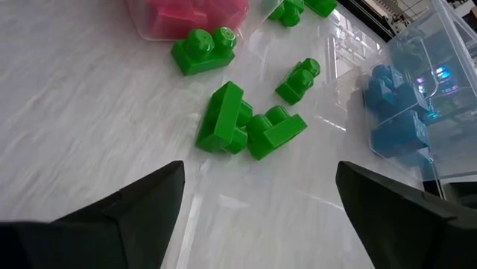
**Question:** Using pixel coordinates with the origin at the top-left corner, does the green block located at (203, 53) have a larger x value than the small green studded plastic brick located at (287, 13)?
a. no
b. yes
**Answer:** a. no

**Question:** If the right side of the image is trimmed away right up to the gripper, is the small green studded plastic brick located at (287, 13) removed?
a. yes
b. no
**Answer:** a. yes

**Question:** In a depth visualization where nearer surfaces are drawn brighter, which would appear darker, the small green studded plastic brick located at (287, 13) or the green block located at (203, 53)?
a. the small green studded plastic brick
b. the green block
**Answer:** a. the small green studded plastic brick

